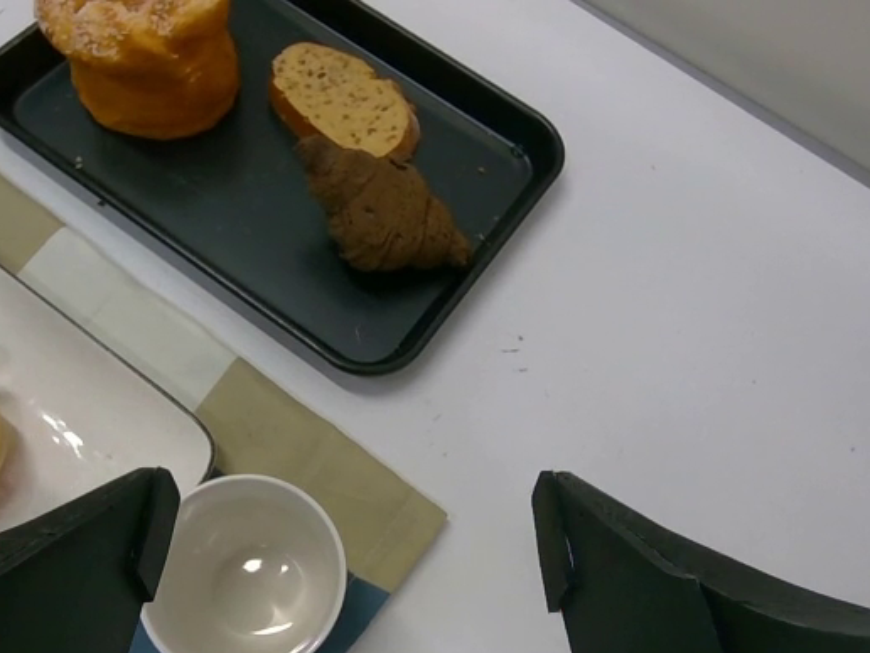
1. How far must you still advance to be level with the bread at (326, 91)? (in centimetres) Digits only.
36.1
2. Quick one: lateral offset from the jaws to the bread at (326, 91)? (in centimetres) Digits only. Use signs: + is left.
+3.1
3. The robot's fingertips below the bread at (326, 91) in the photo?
yes
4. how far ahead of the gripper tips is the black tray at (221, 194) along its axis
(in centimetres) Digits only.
29.8
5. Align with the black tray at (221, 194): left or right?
left
